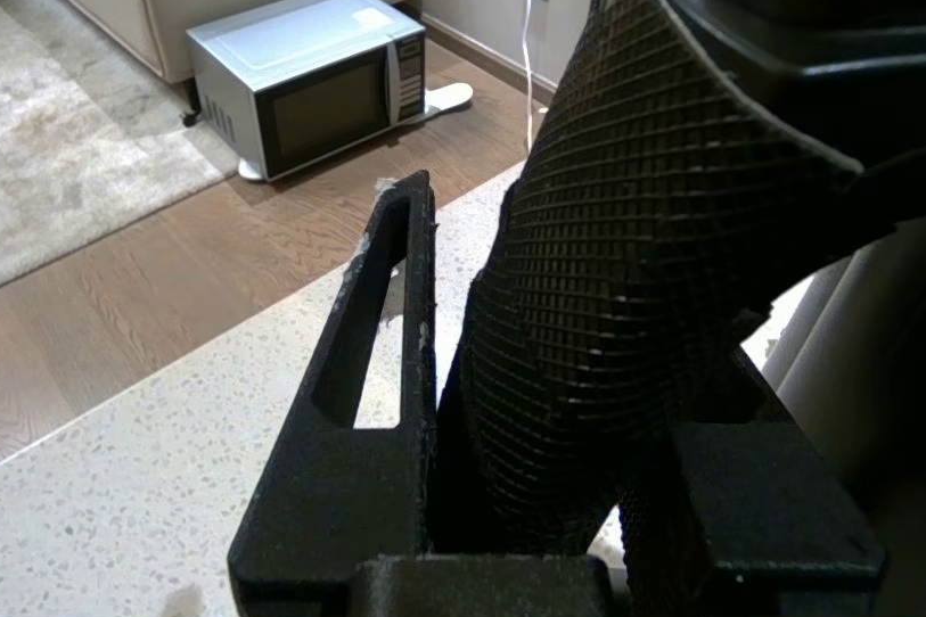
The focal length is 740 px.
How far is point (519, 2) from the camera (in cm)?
187.4
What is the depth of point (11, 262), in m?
1.52
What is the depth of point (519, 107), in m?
1.94
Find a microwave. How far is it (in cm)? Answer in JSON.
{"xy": [311, 62], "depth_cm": 160.8}
